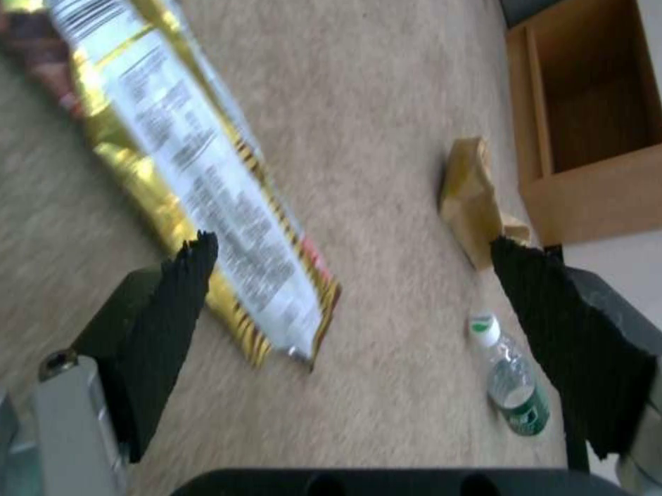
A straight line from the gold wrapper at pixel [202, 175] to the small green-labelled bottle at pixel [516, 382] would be 439 millimetres long.
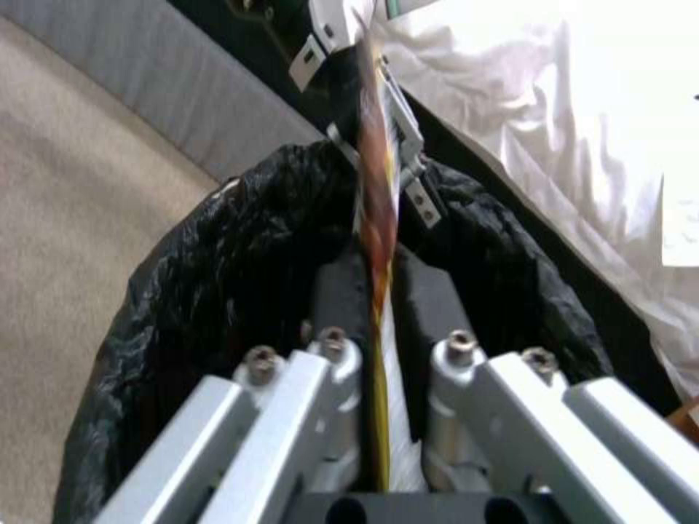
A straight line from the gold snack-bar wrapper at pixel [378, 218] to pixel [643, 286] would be 747 millimetres long.
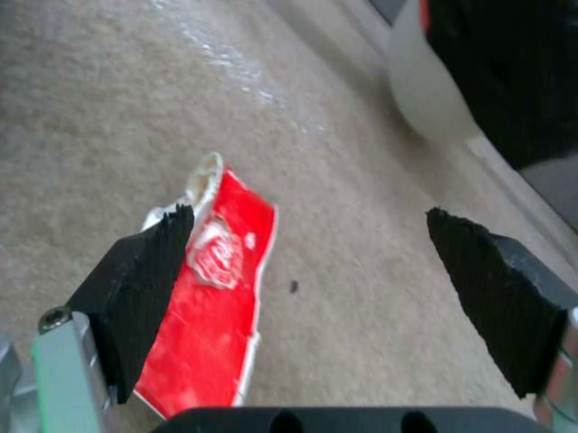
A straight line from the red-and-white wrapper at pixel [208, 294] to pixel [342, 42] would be 503 millimetres long.
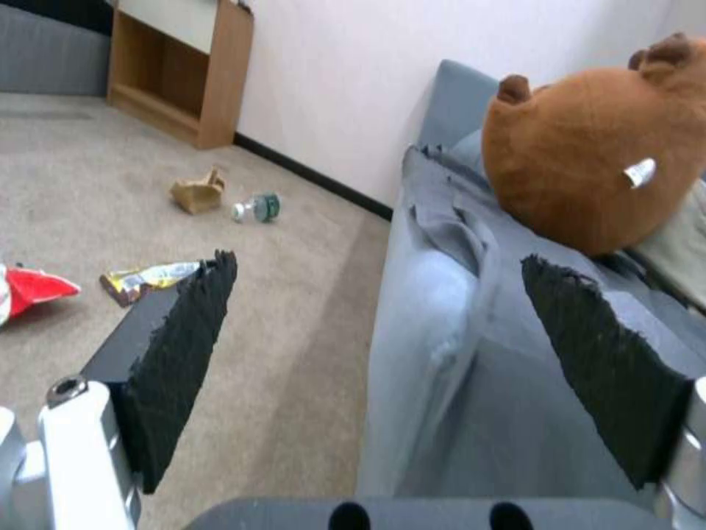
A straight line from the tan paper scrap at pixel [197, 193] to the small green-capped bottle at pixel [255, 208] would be 167 millimetres long.
